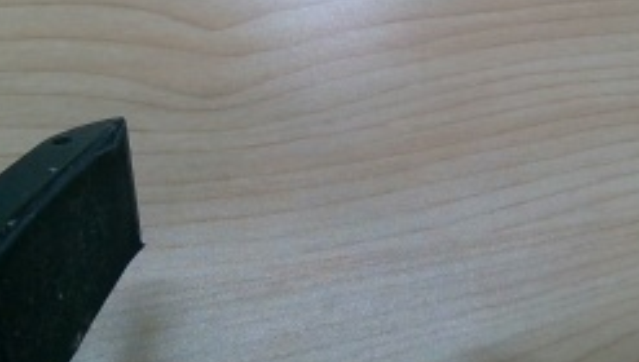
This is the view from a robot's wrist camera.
Depth estimate for point x=446, y=40, please. Answer in m.
0.166
For this image, is the camera closer to point x=91, y=218 or not, when compared with point x=327, y=352? Answer yes or no.
yes
what is distance of point x=45, y=228 to the camera
Answer in m.
0.069
What's the length of the vector from point x=45, y=228 to point x=446, y=40, in m?
0.130
how far away is point x=622, y=327 from the camera in this shot
Answer in m.
0.123
In this picture, how far from the camera is point x=570, y=244, in m?
0.133
How far is it from point x=280, y=239 over to point x=327, y=352, in m?
0.026
What depth does the camera see point x=280, y=239 at, in m?
0.125
